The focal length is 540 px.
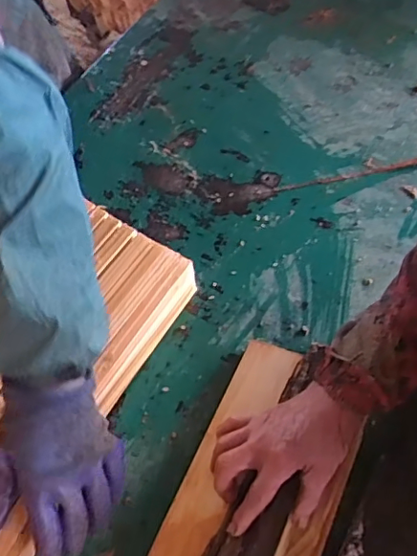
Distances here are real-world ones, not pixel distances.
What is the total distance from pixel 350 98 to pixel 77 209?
1.738 ft

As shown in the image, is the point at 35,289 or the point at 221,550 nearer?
the point at 35,289

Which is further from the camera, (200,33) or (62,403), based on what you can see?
(200,33)

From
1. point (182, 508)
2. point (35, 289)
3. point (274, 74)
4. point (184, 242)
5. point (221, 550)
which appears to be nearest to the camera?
point (35, 289)

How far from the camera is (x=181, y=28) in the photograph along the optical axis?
93.0cm

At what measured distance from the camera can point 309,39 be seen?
891mm

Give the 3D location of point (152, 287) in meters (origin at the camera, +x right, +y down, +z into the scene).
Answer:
(-0.064, 0.011, 0.622)

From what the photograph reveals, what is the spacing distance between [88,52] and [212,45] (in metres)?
1.303

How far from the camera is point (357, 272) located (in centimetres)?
69.2

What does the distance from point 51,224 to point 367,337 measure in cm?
30.5

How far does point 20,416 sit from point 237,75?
638 mm

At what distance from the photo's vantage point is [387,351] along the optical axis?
1.579ft

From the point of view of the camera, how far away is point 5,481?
1.586 ft

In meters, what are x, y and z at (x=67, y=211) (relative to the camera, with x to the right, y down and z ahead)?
(-0.124, -0.059, 0.479)

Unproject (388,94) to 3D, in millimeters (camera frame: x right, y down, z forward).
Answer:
(281, -286, 824)

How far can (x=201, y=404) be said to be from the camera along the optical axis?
634 millimetres

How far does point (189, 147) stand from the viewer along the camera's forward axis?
81.2 cm

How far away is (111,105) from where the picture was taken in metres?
0.869

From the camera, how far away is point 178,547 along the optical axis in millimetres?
530

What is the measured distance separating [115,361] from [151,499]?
0.151m

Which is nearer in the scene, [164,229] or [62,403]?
[62,403]

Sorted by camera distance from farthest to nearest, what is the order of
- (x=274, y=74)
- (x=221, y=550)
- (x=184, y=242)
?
1. (x=274, y=74)
2. (x=184, y=242)
3. (x=221, y=550)

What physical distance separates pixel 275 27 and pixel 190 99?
0.212 meters
